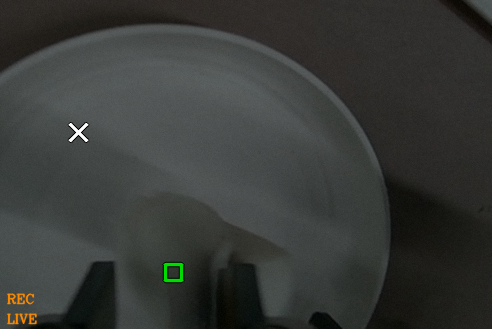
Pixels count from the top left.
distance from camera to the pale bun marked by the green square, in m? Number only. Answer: 0.152
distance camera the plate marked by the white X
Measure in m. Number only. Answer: 0.212
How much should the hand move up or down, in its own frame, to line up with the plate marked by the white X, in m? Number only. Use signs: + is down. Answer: -0.050
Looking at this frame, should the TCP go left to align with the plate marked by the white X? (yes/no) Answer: yes
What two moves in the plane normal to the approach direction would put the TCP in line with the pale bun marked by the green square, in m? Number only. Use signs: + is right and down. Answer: [0.001, -0.018]
